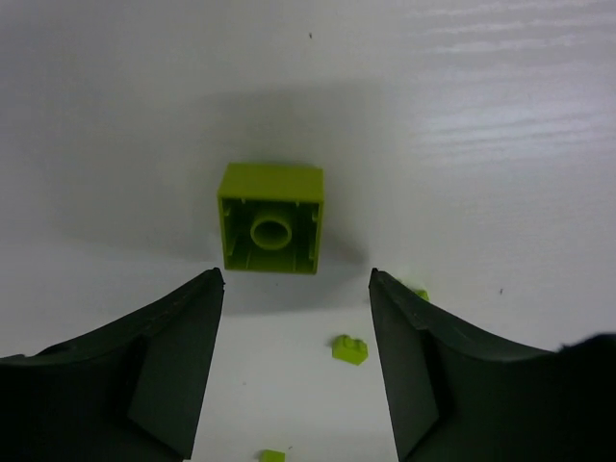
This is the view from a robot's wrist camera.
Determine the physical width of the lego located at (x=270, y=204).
Approximately 3.1 centimeters.
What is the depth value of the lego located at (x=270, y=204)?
Approximately 12.1 centimeters.
